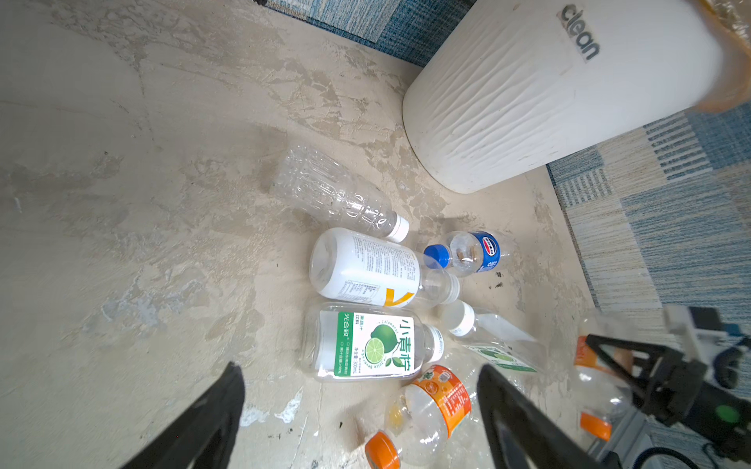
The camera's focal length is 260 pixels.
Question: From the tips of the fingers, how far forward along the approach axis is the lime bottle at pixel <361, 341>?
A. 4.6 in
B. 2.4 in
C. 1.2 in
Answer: A. 4.6 in

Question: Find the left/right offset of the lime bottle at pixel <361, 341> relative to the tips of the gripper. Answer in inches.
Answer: 0.1 in to the left

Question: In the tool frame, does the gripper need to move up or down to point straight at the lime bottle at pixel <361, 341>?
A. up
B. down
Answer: B. down

